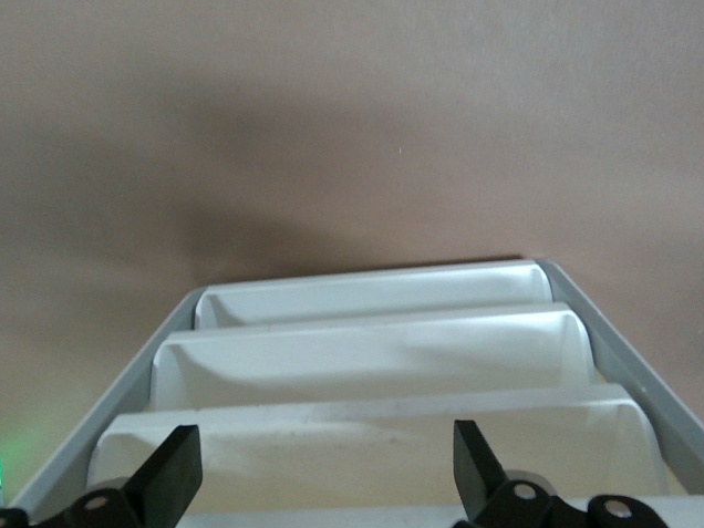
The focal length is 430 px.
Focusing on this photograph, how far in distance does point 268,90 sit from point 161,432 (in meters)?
0.21

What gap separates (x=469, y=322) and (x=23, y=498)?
22.5 cm

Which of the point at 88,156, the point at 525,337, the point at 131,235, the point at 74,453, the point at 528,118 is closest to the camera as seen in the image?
the point at 74,453

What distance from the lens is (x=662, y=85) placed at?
10.51 inches

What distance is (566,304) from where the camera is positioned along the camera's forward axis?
0.815 ft

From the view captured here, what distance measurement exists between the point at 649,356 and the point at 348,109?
0.32m

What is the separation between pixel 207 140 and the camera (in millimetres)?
294

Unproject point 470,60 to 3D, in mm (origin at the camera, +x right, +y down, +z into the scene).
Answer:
(74, -127, 266)

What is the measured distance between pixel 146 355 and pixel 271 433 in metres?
0.11

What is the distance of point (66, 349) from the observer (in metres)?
0.38

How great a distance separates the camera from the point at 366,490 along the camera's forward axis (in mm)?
206

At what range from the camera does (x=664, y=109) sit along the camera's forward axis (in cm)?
27.3

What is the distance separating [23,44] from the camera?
0.27 metres

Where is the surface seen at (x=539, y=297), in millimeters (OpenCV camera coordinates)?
(129, 23, 291)

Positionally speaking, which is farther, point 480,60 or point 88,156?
point 88,156

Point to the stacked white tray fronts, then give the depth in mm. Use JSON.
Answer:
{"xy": [375, 364], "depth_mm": 261}

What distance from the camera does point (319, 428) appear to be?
0.20 metres

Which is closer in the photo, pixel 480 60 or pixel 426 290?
pixel 480 60
